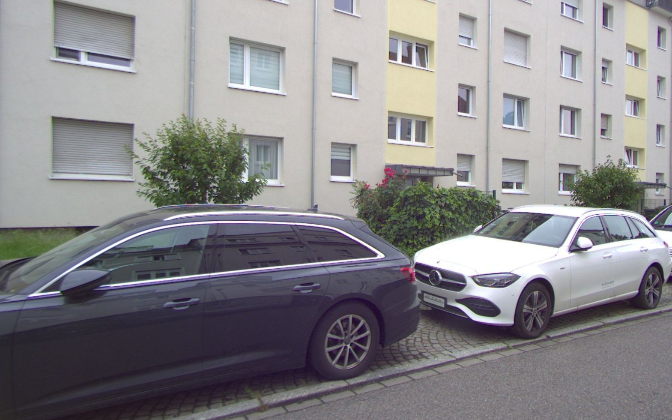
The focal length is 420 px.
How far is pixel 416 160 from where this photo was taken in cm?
1575

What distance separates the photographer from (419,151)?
15.8 metres

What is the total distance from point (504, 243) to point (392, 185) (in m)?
5.10

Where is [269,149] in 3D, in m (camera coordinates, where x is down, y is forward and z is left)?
(-1.87, 13.48, 2.11)

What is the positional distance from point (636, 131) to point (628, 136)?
856 millimetres

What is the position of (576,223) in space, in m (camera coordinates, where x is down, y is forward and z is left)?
(0.17, 5.48, -3.18)

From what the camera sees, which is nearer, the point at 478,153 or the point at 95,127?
the point at 95,127

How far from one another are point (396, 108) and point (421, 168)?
241 centimetres

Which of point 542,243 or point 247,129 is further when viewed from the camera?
point 247,129

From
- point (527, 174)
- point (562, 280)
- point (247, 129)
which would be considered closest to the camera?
point (562, 280)

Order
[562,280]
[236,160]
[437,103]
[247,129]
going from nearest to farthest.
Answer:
[562,280] → [236,160] → [247,129] → [437,103]

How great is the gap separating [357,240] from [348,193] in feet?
33.8

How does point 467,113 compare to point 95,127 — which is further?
point 467,113

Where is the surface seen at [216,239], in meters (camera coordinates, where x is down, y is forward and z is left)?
(0.22, 3.40, 0.95)

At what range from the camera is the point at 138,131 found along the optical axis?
9.27 metres

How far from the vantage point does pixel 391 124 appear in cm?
1821

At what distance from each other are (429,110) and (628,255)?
1095 centimetres

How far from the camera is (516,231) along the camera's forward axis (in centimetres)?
713

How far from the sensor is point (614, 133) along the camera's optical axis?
72.7 feet

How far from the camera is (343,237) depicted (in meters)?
4.02

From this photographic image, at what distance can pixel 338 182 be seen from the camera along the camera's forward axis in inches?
559

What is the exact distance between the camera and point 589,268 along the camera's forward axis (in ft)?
18.0

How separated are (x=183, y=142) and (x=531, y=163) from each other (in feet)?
51.1
